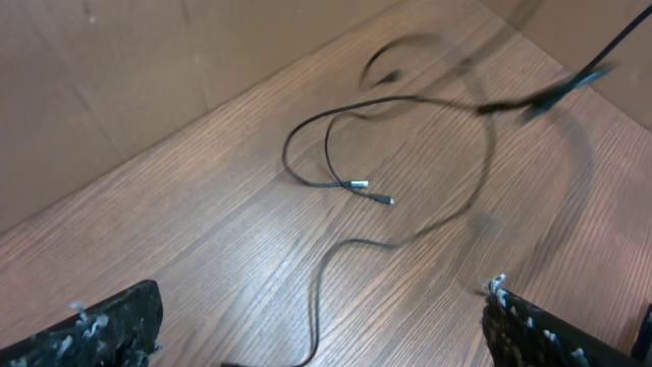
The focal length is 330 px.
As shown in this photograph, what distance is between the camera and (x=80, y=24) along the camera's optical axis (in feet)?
1.030

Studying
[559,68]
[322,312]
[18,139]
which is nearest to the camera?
[18,139]

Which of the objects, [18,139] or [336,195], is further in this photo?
[336,195]

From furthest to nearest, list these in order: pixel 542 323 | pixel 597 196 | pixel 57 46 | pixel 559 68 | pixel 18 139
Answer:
pixel 559 68 → pixel 597 196 → pixel 18 139 → pixel 57 46 → pixel 542 323

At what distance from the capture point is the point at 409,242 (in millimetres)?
524

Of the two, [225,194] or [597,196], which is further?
[597,196]

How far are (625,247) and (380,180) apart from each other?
474 millimetres

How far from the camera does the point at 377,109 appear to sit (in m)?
0.626

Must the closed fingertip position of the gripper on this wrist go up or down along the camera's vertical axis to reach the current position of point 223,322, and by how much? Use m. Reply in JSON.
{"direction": "down", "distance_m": 0.146}

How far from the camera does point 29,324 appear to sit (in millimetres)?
387

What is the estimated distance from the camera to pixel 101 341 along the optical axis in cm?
7.0

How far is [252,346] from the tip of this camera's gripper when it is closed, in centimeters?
38.3

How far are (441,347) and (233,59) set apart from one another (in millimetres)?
523

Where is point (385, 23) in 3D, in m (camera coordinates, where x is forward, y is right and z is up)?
(0.736, 0.131, 0.357)

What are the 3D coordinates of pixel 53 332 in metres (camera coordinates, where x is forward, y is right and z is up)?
(0.062, -0.052, -0.028)

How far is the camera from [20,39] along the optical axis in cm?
28.8

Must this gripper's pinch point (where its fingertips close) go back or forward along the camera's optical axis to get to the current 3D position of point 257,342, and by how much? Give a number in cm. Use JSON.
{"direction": "forward", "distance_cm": 33.0}

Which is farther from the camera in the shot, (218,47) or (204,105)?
(204,105)

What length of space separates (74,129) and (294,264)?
0.323m

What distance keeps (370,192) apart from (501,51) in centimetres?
52.5

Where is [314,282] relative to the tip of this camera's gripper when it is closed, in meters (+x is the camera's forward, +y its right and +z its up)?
(0.375, -0.017, -0.107)

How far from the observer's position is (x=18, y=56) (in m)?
0.296

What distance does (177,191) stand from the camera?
0.488 meters

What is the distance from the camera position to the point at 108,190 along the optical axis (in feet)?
1.540

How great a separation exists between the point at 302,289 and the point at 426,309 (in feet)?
0.609

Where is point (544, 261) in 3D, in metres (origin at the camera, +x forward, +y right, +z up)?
(0.556, 0.368, -0.131)

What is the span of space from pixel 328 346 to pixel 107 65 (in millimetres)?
432
